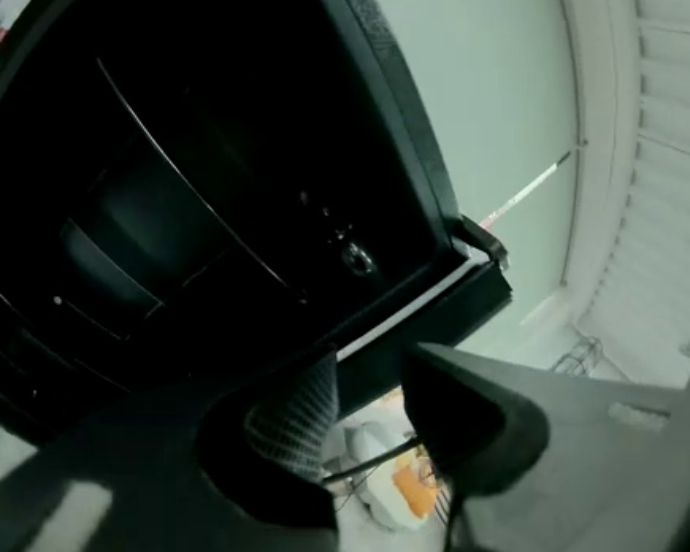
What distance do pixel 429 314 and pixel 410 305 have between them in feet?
0.070

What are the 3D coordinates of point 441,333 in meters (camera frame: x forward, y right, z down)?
(0.200, 0.082, 0.052)

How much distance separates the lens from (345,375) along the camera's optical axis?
0.216 meters

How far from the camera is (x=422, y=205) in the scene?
0.162 meters

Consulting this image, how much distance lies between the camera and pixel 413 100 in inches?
4.51

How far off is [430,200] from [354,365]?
0.155 meters

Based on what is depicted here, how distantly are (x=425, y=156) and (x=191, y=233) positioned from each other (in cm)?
44.0

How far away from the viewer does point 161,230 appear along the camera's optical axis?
39.0 cm

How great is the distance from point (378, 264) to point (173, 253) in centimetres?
41.6

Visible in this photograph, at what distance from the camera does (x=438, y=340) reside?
0.200m

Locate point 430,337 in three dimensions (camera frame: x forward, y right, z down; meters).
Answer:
(0.202, 0.073, 0.055)

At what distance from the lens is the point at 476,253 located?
0.199 m

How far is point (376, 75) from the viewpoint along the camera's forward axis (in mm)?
102

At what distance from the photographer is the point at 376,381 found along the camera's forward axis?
21.0 cm

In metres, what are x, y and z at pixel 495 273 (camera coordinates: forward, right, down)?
(0.186, 0.130, 0.002)

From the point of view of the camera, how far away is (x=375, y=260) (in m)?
0.232
